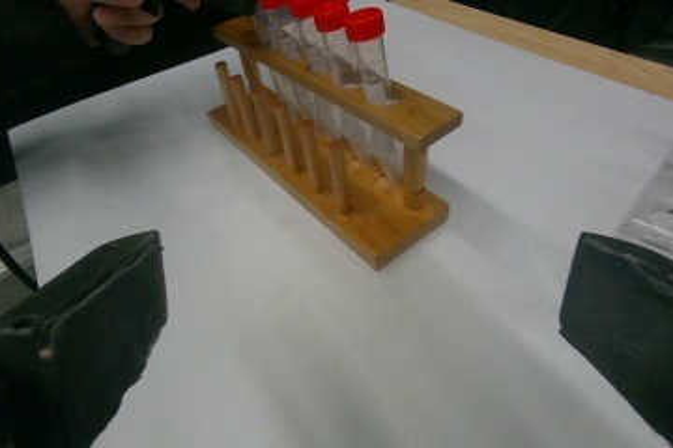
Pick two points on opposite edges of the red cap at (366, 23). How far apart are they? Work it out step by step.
Real size ~ 1.9 cm
Edge pixels: (345, 29), (382, 20)
Size in pixels = sqrt((382 - 345)**2 + (29 - 20)**2) = 38 px
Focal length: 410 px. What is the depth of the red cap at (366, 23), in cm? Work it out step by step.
Depth = focal length * real size / size in pixels = 410 * 1.9 / 38 = 20.5 cm
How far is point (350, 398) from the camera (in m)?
0.209
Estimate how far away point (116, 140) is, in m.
0.406
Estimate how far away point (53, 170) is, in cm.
38.1
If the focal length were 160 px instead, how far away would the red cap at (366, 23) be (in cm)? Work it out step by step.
Depth = focal length * real size / size in pixels = 160 * 1.9 / 38 = 8.0 cm
